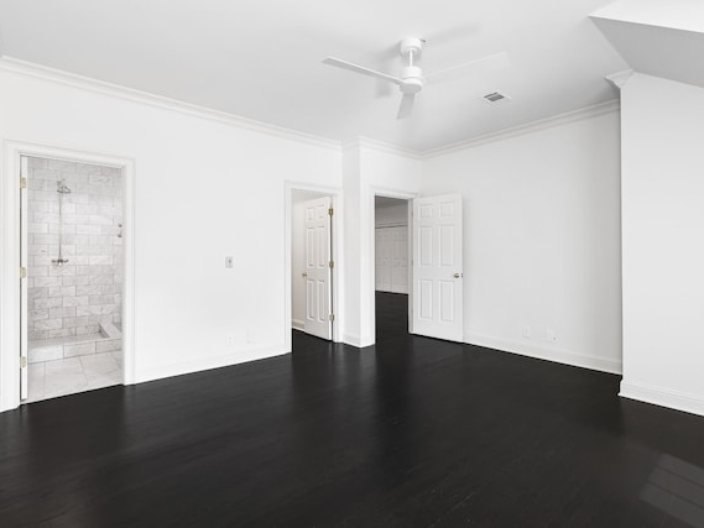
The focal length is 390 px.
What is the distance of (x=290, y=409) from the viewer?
10.2ft

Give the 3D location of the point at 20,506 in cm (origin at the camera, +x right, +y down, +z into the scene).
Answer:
(-163, 120, 196)

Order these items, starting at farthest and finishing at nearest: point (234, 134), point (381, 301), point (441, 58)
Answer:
point (381, 301) > point (234, 134) > point (441, 58)

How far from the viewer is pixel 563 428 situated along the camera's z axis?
271 cm

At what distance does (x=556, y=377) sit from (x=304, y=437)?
8.55 ft

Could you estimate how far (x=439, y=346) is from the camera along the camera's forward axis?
16.5ft

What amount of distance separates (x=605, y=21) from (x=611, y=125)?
175cm

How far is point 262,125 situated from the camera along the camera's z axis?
14.8 feet

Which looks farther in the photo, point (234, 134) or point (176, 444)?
point (234, 134)

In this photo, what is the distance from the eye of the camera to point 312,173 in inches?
198

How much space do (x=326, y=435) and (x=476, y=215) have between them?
3580mm

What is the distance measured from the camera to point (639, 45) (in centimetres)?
263

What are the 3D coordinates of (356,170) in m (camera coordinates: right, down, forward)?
(0.07, -1.24, 5.11)

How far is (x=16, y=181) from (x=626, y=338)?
17.2ft

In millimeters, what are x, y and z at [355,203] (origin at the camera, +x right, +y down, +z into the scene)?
(55, -802, 5118)

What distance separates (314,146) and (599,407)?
414 cm

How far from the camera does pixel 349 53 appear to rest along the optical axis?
2935 mm

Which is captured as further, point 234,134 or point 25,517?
point 234,134

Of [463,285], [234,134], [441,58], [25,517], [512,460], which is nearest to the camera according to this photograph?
[25,517]

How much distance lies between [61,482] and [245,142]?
3444mm

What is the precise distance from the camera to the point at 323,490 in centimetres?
206

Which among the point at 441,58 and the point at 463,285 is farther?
the point at 463,285

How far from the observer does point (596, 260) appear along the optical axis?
4.01 m
